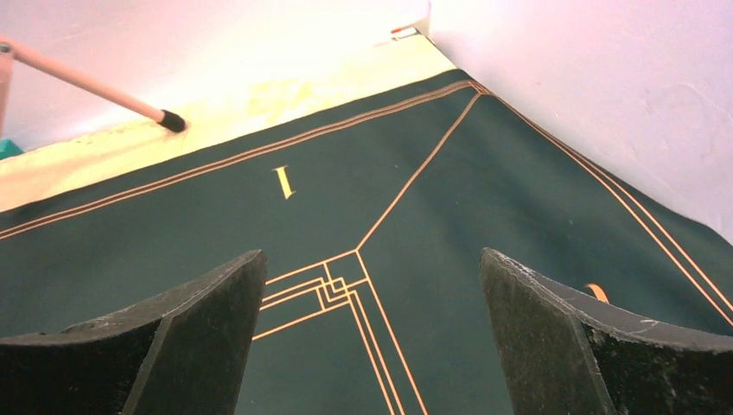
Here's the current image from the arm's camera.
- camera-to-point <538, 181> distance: 31.7 cm.
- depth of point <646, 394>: 6.0 cm.
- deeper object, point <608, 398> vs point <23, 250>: Point <23, 250>.
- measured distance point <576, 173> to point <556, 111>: 7.4 cm.
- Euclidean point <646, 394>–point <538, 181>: 28.0 cm.
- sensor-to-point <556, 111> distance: 35.4 cm.
